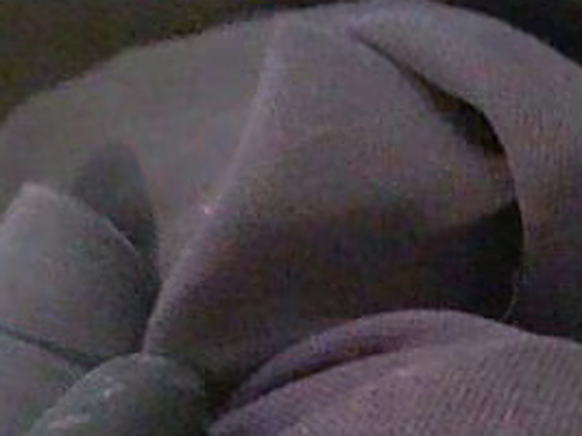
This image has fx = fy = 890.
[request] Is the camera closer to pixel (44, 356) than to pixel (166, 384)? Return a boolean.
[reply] false
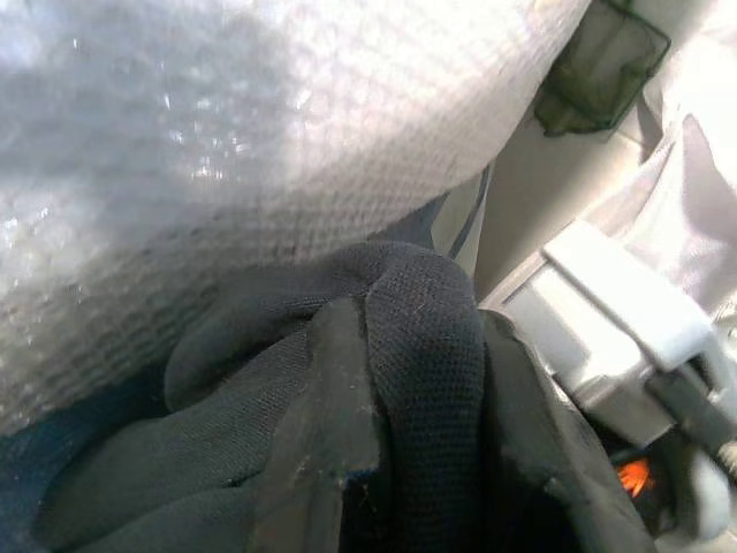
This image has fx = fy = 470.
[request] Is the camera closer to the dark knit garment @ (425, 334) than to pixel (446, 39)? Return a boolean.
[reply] true
